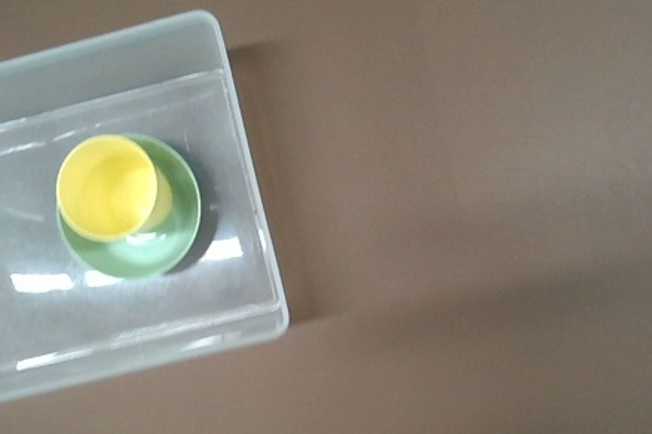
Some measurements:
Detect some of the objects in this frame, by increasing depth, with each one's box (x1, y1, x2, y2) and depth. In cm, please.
- yellow cup: [56, 135, 172, 242], 44.4 cm
- green bowl: [58, 134, 202, 278], 48.1 cm

